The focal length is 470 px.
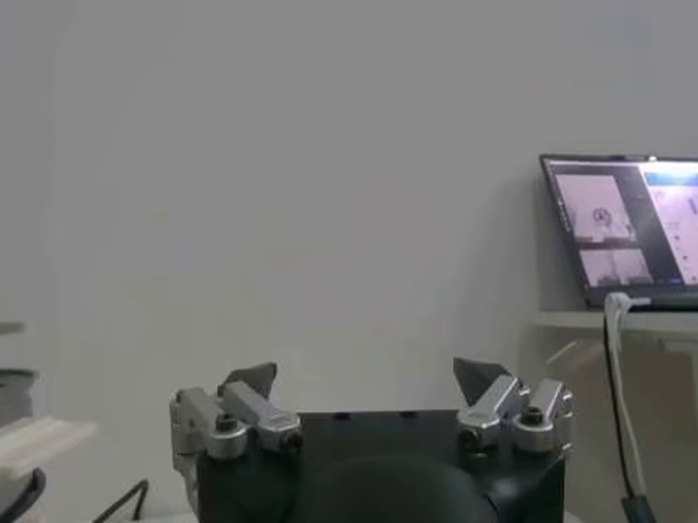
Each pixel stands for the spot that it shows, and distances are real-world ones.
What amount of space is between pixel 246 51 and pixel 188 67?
8.2cm

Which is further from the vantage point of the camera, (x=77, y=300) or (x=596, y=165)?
(x=596, y=165)

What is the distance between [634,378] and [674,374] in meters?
0.048

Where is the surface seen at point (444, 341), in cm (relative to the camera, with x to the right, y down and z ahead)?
(14.0, 11.8, 68.3)

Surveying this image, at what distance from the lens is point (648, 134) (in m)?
0.805

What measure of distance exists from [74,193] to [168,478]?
376 millimetres

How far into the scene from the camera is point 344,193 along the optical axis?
665 mm

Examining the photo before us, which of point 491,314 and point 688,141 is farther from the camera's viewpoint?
point 688,141

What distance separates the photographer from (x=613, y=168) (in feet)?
2.454

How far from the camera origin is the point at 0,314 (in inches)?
21.85

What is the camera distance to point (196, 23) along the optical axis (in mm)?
635

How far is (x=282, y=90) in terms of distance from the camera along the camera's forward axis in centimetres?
65.5

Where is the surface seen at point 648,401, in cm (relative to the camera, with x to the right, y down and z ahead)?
(37.7, 17.6, 57.6)

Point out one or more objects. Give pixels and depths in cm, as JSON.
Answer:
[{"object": "laptop", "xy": [650, 225], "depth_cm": 71.8}]

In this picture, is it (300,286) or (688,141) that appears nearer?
(300,286)

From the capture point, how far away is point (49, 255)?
571 mm

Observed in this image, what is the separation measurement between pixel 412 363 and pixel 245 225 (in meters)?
0.304

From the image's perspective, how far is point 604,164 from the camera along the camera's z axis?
2.454 ft
